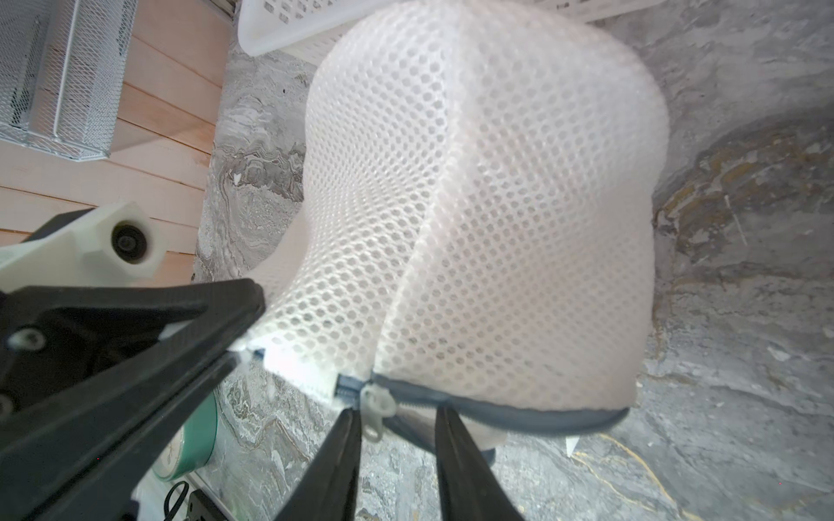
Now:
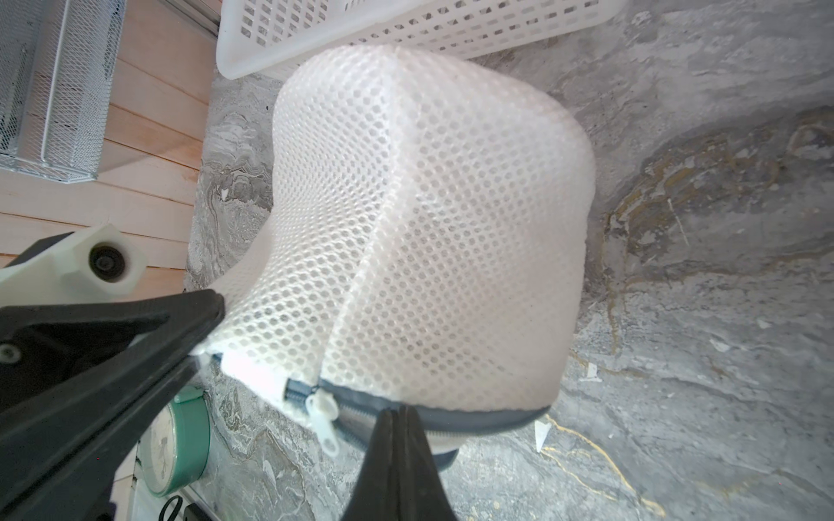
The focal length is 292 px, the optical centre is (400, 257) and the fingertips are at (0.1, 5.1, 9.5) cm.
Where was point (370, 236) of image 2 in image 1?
[425, 213]
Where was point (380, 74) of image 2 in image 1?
[441, 25]
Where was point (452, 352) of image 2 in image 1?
[517, 344]
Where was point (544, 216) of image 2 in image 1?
[614, 190]
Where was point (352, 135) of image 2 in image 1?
[402, 104]
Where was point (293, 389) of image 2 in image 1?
[344, 385]
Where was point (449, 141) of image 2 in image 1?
[517, 100]
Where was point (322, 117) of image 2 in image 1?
[367, 88]
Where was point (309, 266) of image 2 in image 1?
[357, 250]
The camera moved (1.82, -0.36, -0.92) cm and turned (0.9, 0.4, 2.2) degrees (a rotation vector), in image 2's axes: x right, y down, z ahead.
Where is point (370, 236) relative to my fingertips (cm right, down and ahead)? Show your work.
Match in image 1: (425, 213)
Lens distortion: small
Corrected for the turn = (425, 213) rotated by (-0.9, -0.4, -2.2) degrees = (421, 217)
Parallax in x = 421 - 370 = 51 px
Pixels from centre = 421 - 400 = 21 px
Depth = (focal length * move right - pixels from centre * move ahead) / parallax = (292 * 1.82 - 21 * (-0.92)) / 51 = (531.44 - (-19.32)) / 51 = 550.76 / 51 = 10.8 cm
Right of the camera = (x - centre x) * depth / focal length = (370 - 400) * 10.8 / 292 = -1.1 cm
Down from the camera = (y - centre y) * depth / focal length = (236 - 257) * 10.8 / 292 = -0.8 cm
From the fingertips = (right, down, depth) - fingertips = (-1.1, -0.8, 10.8) - (0.1, 5.1, 9.5) = (-1.2, -5.9, 1.3) cm
Between the fingers? no
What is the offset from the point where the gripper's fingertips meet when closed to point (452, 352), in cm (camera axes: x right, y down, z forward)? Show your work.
Match in image 1: (517, 344)
Lens distortion: small
Corrected for the turn = (517, 344) rotated by (-0.9, -0.4, -2.2) degrees = (519, 344)
Parallax in x = 519 - 452 = 67 px
Pixels from centre = 519 - 400 = 119 px
Depth = (focal length * move right - pixels from centre * move ahead) / parallax = (292 * 1.82 - 119 * (-0.92)) / 67 = (531.44 - (-109.48)) / 67 = 640.92 / 67 = 9.6 cm
Right of the camera: about 1.7 cm
Down from the camera: about 2.9 cm
From the fingertips = (right, down, depth) - fingertips = (1.7, 2.9, 9.6) - (0.1, 5.1, 9.5) = (1.6, -2.2, 0.1) cm
Between the fingers? no
